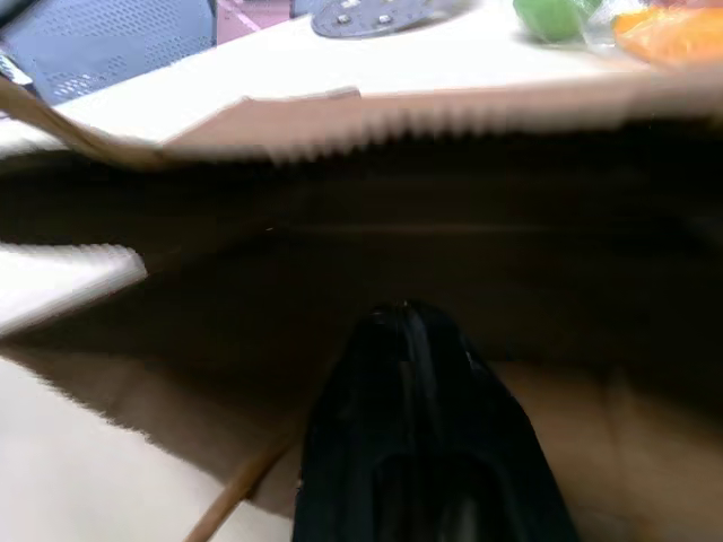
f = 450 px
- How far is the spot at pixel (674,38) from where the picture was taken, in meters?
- 0.29 m
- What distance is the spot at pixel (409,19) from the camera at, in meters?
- 0.52 m
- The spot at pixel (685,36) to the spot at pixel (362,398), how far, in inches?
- 14 in
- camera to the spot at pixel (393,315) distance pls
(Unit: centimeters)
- 8 cm
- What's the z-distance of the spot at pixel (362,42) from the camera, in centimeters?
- 50 cm
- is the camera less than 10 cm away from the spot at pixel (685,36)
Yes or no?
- no
